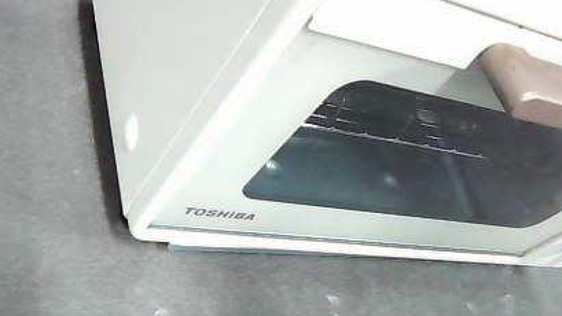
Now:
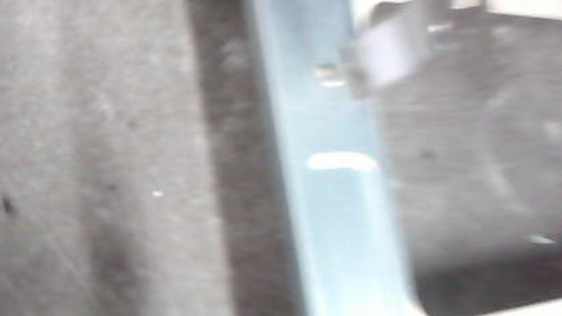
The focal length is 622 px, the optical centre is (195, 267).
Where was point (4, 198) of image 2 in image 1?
out of view
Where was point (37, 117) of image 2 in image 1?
out of view
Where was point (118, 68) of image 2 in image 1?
out of view
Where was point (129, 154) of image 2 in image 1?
out of view
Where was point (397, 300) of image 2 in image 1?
out of view
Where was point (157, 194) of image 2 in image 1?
out of view
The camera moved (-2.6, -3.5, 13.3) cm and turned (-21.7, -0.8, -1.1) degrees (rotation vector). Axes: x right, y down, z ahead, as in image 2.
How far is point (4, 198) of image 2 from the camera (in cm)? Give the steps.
In image 1: out of view, so can't triangulate
Estimated depth: about 15.8 cm
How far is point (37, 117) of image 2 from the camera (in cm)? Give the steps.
In image 1: out of view, so can't triangulate
Estimated depth: about 16.4 cm
